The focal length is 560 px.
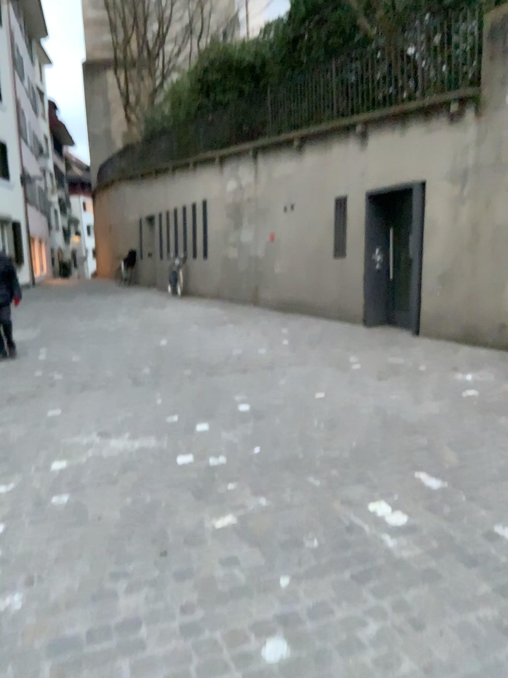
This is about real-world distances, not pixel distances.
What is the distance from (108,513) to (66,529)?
0.22 m

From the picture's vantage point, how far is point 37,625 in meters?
2.01

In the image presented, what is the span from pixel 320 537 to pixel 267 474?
797 mm

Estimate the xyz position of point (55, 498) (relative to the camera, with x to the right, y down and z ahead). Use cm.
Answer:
(-109, 92, 313)

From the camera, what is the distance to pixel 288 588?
2117mm

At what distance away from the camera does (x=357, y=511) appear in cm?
270

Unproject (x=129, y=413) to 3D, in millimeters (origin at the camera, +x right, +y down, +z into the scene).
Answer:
(-1013, 670, 4645)

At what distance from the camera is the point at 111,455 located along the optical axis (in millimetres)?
3715

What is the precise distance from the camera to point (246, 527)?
2.63m

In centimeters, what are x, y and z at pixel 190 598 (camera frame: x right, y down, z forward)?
(-23, 99, 209)

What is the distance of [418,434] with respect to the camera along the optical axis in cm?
372

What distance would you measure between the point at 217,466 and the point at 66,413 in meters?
1.92

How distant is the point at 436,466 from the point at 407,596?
1.26 metres

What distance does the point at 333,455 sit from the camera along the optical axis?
3457 millimetres

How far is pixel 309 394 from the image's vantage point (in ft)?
15.6

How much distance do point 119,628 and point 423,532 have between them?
51.8 inches

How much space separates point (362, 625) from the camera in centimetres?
189
